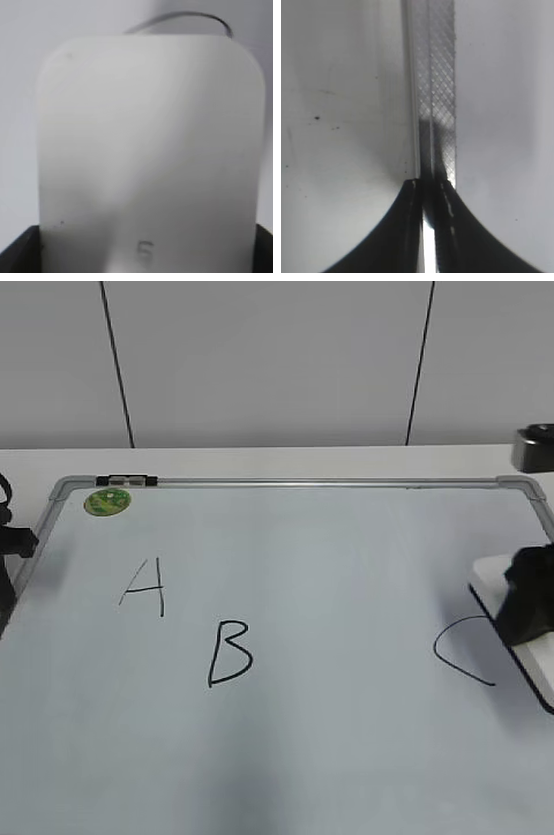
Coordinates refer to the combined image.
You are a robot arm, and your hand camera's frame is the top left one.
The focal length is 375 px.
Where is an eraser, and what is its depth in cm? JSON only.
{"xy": [146, 168], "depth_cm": 10.5}
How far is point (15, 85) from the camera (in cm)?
22.5
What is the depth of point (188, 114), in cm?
10.2
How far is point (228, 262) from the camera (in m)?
0.108
